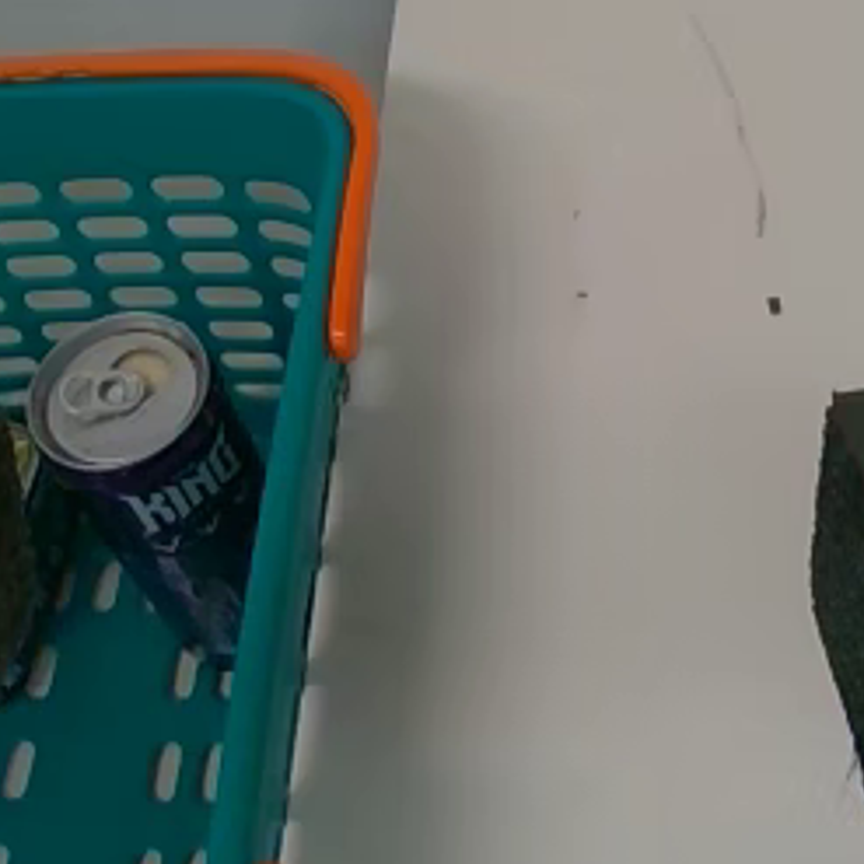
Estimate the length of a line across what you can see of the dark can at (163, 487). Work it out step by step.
Actual size: about 5.2 cm
Edges: (103, 532), (244, 428)
Apparent size = sqrt((244 - 103)^2 + (532 - 428)^2) = 175 px
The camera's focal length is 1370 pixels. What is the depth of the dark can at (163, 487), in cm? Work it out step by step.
Depth = focal length * actual size / apparent size = 1370 * 5.2 / 175 = 40.7 cm
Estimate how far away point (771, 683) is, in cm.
34.4
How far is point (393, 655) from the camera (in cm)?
35.9
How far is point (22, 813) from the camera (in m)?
0.49
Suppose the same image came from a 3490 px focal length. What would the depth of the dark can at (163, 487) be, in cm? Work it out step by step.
Depth = focal length * actual size / apparent size = 3490 * 5.2 / 175 = 103.7 cm
